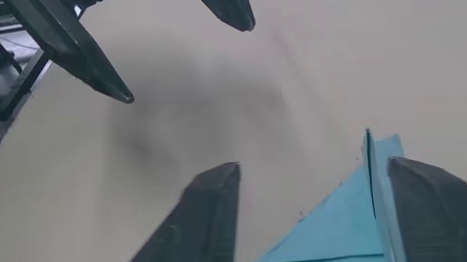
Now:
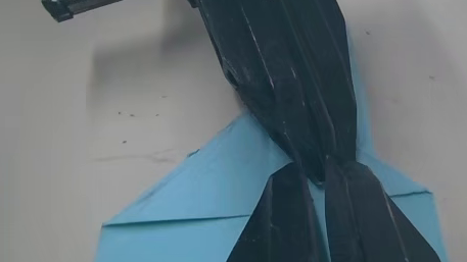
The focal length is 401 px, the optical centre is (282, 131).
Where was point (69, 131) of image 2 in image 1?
out of view
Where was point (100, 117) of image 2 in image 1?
out of view
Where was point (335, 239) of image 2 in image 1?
on the gripper
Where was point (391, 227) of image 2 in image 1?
on the gripper
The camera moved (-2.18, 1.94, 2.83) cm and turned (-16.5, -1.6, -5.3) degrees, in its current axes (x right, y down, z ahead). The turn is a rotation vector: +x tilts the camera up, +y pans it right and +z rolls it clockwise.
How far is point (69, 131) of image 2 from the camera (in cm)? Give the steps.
Match in image 1: out of view, so can't triangulate
Depth by eye: about 13.2 cm
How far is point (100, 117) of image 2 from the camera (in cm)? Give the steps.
Match in image 1: out of view, so can't triangulate
Depth by eye: about 13.4 cm
